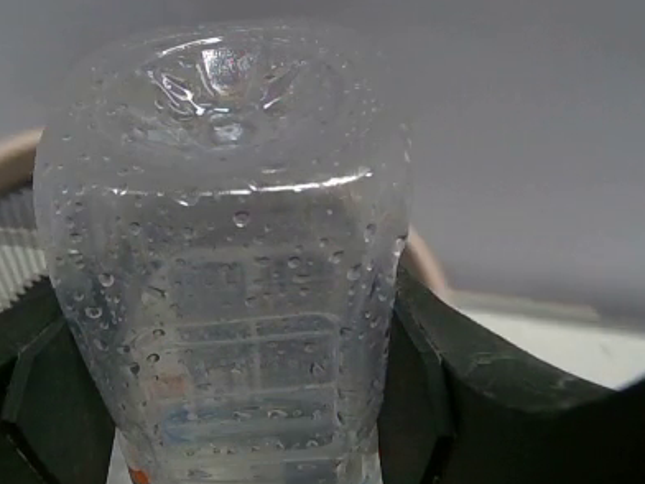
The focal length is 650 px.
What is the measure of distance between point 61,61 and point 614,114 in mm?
395

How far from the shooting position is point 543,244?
624mm

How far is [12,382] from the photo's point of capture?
78 mm

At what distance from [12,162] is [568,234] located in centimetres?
48.7

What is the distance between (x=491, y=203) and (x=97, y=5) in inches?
14.10

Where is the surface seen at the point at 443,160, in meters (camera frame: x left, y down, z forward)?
(-0.096, -0.065, 0.520)

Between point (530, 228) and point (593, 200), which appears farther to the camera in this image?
point (530, 228)

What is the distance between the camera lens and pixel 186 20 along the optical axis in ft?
1.32

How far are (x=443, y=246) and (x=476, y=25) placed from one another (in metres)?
0.27

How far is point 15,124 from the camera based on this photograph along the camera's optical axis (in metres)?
0.49

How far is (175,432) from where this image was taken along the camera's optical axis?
119 millimetres

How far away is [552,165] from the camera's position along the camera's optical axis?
1.714 feet

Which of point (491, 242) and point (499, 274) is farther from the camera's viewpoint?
point (499, 274)

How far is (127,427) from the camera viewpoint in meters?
0.12

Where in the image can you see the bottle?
[224, 201]

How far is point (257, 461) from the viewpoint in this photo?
0.413 feet

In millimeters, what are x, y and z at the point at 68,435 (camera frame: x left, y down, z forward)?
(39, 30, 99)

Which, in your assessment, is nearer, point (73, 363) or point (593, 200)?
point (73, 363)
